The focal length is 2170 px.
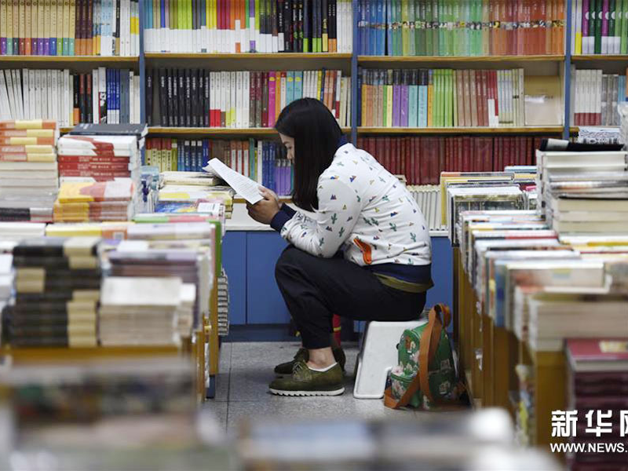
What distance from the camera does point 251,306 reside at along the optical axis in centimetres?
1037

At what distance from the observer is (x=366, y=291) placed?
820 cm

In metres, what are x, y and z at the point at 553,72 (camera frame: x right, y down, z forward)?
(1.23, -0.84, 11.14)

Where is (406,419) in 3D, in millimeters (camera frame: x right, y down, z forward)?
(328, 654, 7707)

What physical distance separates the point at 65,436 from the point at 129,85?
7.71m

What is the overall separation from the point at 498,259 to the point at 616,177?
978 millimetres

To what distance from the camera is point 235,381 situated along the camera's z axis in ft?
29.2

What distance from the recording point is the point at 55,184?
684 cm

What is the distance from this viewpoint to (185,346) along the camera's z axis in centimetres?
537

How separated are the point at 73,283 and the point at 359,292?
3345 mm

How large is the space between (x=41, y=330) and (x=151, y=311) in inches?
10.1

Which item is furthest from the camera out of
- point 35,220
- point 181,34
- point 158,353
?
point 181,34

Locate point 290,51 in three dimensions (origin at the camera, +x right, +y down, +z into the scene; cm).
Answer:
(-11, -90, 1064)

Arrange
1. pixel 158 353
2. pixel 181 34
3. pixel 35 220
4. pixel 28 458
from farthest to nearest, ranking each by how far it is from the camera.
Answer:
pixel 181 34 > pixel 35 220 > pixel 158 353 > pixel 28 458

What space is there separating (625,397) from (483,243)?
1467 millimetres

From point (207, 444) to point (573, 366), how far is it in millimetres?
1929

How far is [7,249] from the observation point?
5.69 metres

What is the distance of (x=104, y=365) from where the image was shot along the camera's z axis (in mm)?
3319

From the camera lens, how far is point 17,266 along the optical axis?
4.91 m

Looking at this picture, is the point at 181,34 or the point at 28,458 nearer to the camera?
the point at 28,458

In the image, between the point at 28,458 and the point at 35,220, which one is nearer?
the point at 28,458

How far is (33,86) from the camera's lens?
10.8 metres

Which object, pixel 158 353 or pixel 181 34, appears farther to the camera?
pixel 181 34
